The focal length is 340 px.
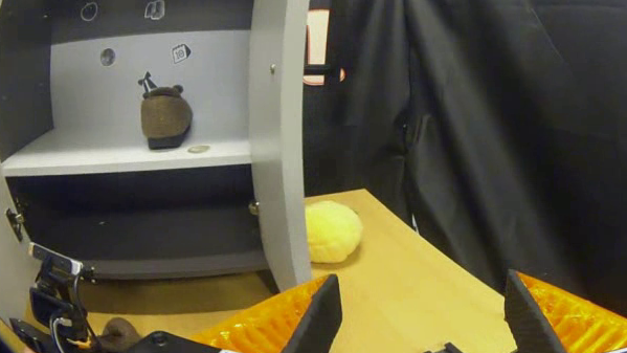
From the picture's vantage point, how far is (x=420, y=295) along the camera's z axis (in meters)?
0.605

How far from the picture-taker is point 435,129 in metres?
1.106

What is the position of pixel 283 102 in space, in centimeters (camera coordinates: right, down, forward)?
(-2.2, -5.4, 21.5)

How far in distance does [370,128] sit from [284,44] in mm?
1076

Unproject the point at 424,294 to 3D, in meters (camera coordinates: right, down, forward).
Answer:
(0.204, 0.275, 0.606)

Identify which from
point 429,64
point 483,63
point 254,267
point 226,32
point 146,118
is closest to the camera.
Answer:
point 146,118

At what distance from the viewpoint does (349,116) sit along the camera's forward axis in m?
1.241

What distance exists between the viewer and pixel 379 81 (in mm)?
1186

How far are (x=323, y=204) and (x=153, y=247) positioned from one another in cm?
42.3

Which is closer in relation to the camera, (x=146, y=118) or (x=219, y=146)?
(x=146, y=118)

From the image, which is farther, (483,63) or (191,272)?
(483,63)

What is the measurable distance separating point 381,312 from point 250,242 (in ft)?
0.912

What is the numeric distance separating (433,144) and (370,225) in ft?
1.483

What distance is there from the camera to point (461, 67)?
3.040ft

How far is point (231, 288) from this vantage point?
0.636m

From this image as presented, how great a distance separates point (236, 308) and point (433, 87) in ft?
3.094

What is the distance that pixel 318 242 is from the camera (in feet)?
2.402

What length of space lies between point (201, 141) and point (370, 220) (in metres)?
0.562

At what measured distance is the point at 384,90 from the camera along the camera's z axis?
3.860ft

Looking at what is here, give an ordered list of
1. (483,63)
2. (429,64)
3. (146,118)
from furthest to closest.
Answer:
(429,64), (483,63), (146,118)

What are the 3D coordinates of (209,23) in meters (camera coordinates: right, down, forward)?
(-0.255, -0.358, 0.642)

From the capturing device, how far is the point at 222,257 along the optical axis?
1.805ft

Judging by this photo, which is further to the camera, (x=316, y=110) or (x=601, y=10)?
(x=316, y=110)
